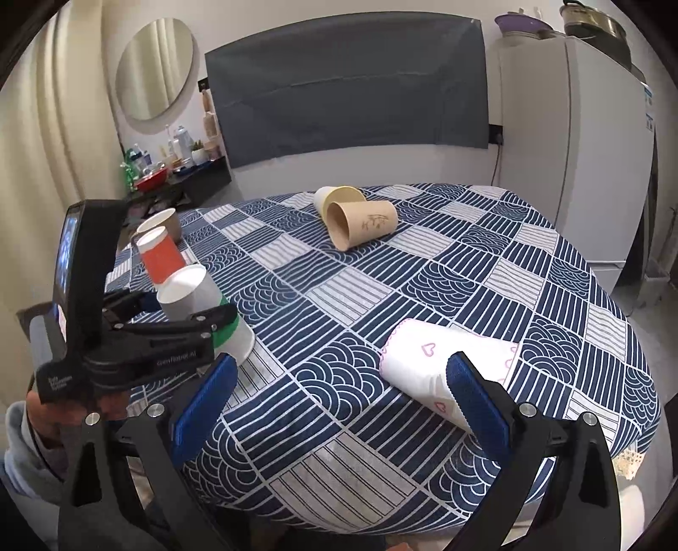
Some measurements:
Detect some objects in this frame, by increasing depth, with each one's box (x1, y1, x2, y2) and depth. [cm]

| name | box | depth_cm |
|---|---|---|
| red paper cup | [136, 226, 186, 286] | 31.8 |
| brown paper cup | [325, 200, 398, 251] | 32.6 |
| beige paper cup | [314, 186, 366, 223] | 39.3 |
| beige paper cup | [132, 208, 182, 243] | 43.8 |

